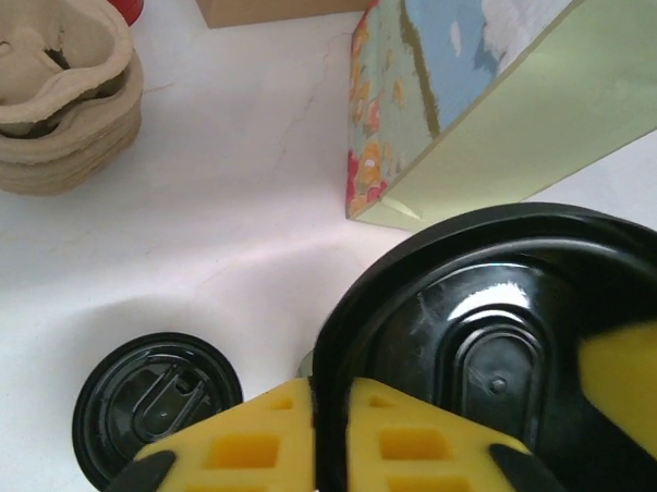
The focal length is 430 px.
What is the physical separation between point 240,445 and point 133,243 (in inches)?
10.79

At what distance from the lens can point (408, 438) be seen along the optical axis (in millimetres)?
70

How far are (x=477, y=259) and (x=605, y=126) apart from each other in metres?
0.20

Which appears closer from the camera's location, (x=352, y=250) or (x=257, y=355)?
(x=257, y=355)

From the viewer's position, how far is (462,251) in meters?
0.08

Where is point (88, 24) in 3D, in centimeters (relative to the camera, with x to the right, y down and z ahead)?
(-13.3, -12.3, 23.3)

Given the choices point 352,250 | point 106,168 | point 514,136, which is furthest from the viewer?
point 352,250

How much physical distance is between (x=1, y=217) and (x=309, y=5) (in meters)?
0.32

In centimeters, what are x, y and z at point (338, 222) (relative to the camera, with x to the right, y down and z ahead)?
(0.9, -2.0, 37.5)

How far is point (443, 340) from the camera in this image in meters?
0.10

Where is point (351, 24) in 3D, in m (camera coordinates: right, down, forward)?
(0.024, -0.234, 0.448)

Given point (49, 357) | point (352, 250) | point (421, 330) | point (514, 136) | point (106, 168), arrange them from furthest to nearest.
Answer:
point (352, 250), point (106, 168), point (49, 357), point (514, 136), point (421, 330)

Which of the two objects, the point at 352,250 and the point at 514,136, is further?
the point at 352,250

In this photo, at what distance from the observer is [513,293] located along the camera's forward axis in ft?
0.33

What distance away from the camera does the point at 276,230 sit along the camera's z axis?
0.35 metres

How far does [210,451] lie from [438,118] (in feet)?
0.75

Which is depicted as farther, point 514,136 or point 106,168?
point 106,168

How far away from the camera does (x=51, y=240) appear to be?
0.29 meters

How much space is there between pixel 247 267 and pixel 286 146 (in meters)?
0.12

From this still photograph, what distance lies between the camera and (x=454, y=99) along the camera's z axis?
23.6 centimetres

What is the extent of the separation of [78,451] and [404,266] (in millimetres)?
219

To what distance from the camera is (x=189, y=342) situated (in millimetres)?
253

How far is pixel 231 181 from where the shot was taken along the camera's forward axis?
13.81 inches
